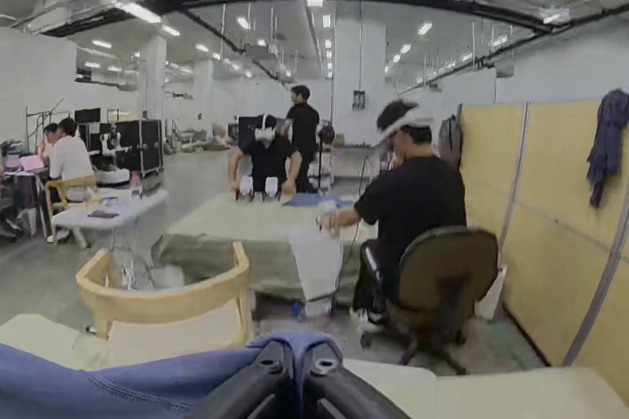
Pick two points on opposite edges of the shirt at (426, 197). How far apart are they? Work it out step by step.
Physical size: about 37.9 cm
Edge pixels: (378, 228), (460, 176)
Apparent size = sqrt((460 - 378)^2 + (228 - 176)^2) = 97 px
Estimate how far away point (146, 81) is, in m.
7.084
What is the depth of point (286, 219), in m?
2.080
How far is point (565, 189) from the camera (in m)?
1.296
